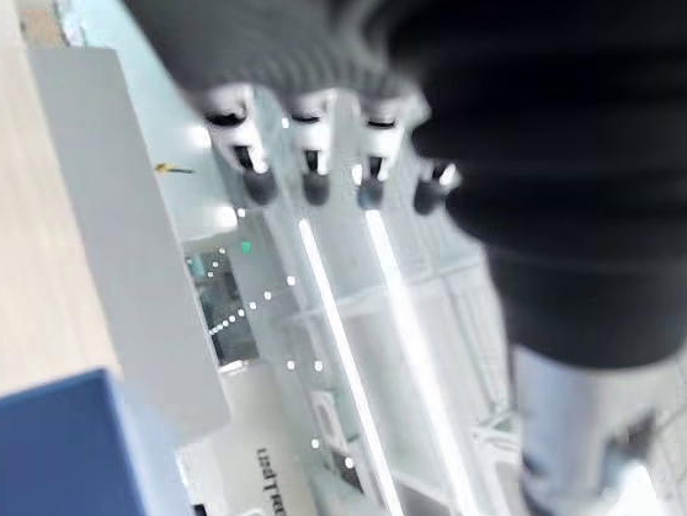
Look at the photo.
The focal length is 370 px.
Can you tell how far the point at (424, 120) is from the camera? In inches, please. Digits only.
2.5
how about the point at (591, 387), is it farther than 1.5 inches from the camera
Yes
What distance separates the point at (621, 17) from the camera? In inches, please. Digits only.
1.5
Which one is more in the foreground, the point at (563, 466) or the point at (632, 398)?
point at (632, 398)
Need depth of the point at (536, 411) from the camera. In inches, please. Digits only.
3.3
What's the range from the camera to the point at (466, 228)? In inches, please. Digits only.
2.9
